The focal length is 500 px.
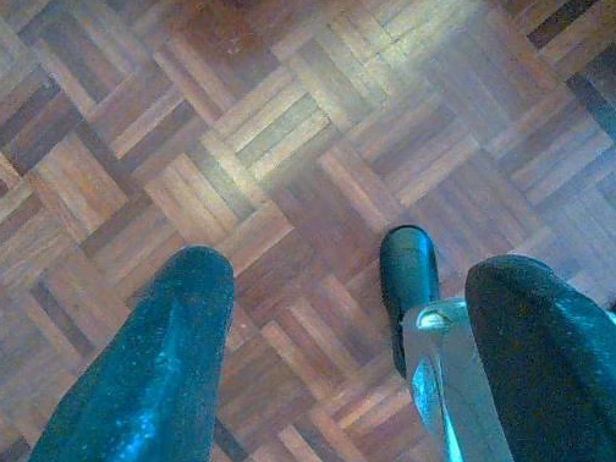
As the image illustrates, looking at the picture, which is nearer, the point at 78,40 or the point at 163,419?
the point at 163,419

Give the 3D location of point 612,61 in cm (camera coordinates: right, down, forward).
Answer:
(38.4, -21.3, 62.4)

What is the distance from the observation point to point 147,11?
683 mm

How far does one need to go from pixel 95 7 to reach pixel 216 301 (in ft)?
2.416

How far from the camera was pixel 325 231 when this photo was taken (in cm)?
66.8

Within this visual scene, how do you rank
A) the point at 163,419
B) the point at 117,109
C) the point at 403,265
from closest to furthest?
1. the point at 163,419
2. the point at 403,265
3. the point at 117,109

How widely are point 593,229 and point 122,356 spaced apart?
27.08 inches

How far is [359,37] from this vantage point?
652 millimetres

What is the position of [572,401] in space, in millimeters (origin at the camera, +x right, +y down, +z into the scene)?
(34, 22, 63)

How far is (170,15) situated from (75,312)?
1.434 ft

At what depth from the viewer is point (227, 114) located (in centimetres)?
67.6

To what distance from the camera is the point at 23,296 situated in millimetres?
723

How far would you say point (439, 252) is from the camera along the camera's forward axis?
0.653 meters

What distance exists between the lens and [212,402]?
0.080 meters

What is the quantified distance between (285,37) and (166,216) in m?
0.290

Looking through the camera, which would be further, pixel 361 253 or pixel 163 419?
pixel 361 253

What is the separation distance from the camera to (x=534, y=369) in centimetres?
7.3

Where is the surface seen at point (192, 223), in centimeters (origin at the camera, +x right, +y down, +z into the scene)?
(-16.0, -1.1, 69.0)

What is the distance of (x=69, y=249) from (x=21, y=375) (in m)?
0.204

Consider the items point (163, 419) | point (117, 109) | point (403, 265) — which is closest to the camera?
point (163, 419)

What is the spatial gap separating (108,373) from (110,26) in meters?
0.739

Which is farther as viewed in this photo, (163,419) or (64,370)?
(64,370)

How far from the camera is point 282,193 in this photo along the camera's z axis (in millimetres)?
671
